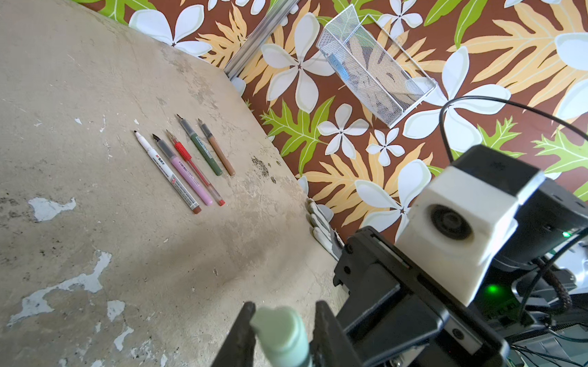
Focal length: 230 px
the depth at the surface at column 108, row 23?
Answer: Looks like 38.9 centimetres.
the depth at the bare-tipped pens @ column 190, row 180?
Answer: Looks like 32.5 centimetres.
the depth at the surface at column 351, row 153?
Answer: Looks like 69.2 centimetres.
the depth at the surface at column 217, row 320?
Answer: Looks like 25.1 centimetres.
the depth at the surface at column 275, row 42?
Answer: Looks like 73.2 centimetres.
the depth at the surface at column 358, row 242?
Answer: Looks like 17.2 centimetres.
